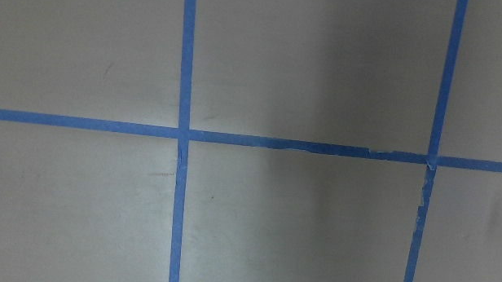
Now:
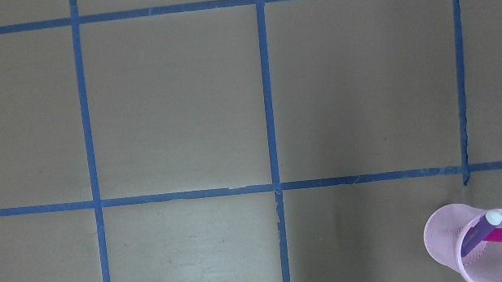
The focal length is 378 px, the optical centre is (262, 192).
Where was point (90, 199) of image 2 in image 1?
[175, 126]
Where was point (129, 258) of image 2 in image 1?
[214, 216]
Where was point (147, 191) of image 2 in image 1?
[258, 131]
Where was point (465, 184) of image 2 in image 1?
out of view
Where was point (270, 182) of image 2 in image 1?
[424, 152]
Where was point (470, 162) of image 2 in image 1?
out of view
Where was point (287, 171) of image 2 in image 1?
[450, 142]
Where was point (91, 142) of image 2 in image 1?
[192, 42]
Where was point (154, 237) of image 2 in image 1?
[253, 194]
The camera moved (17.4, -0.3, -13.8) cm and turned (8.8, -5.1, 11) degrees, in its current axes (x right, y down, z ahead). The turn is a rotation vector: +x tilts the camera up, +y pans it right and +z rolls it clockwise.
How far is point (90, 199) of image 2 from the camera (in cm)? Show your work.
In image 1: (175, 126)
Lens distortion: small
With the camera's turn undone = (175, 126) rotated by (-8.8, 5.1, -11) degrees = (205, 199)
Disparity in x = 205 - 90 = 115 px
Pixels from centre = 205 - 262 = -57 px
Depth = (focal length · move right - pixels from centre · move ahead) / disparity = (378 · 17.4 - (-57) · (-13.8)) / 115 = (6577.2 - 786.6) / 115 = 5790.6 / 115 = 50.4 cm
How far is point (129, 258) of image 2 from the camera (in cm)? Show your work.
In image 1: (214, 216)
Lens distortion: small
With the camera's turn undone = (214, 216) rotated by (-8.8, 5.1, -11) degrees = (258, 280)
Disparity in x = 258 - 129 = 129 px
Pixels from centre = 258 - 262 = -4 px
Depth = (focal length · move right - pixels from centre · move ahead) / disparity = (378 · 17.4 - (-4) · (-13.8)) / 129 = (6577.2 - 55.2) / 129 = 6522 / 129 = 50.6 cm
